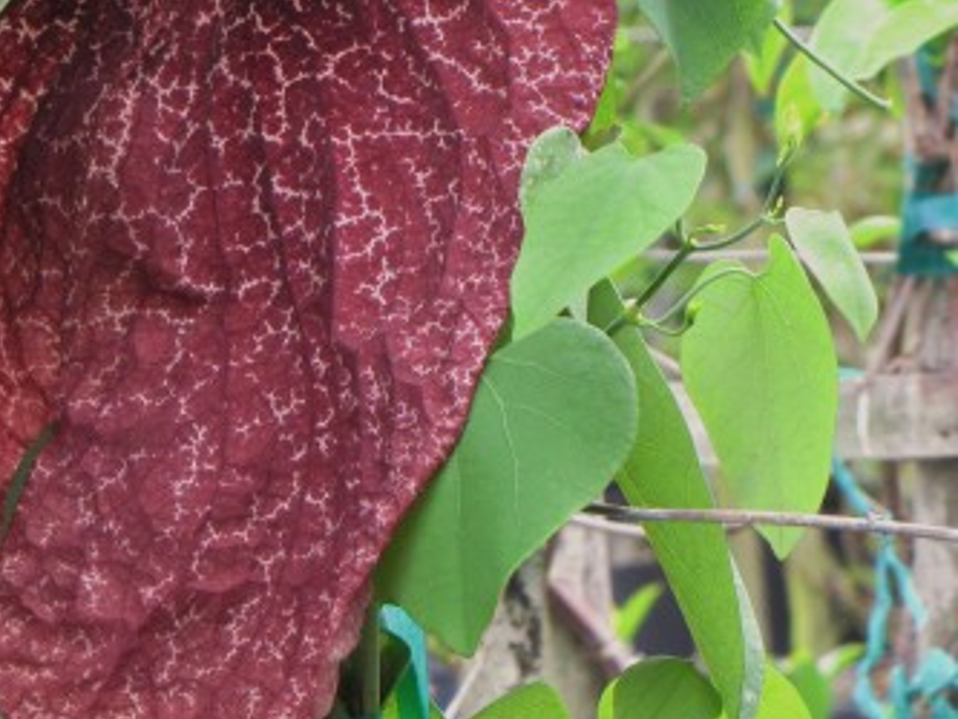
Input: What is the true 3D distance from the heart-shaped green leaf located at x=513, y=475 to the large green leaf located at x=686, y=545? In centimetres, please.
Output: 10.3
